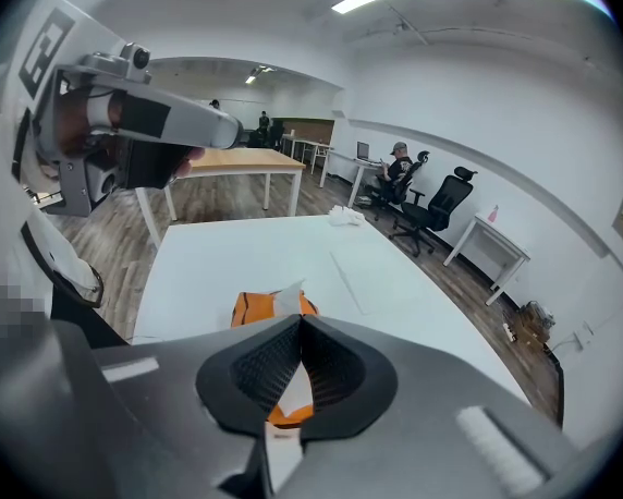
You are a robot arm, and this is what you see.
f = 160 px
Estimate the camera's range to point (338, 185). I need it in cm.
It's 313.7 cm away.

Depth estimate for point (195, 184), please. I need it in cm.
Around 216.8 cm.

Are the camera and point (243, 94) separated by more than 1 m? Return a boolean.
True

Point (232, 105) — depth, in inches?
Looks like 138.2 in.

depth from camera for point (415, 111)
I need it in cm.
Around 165.0 cm.

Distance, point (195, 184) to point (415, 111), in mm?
It's about 3517 mm.

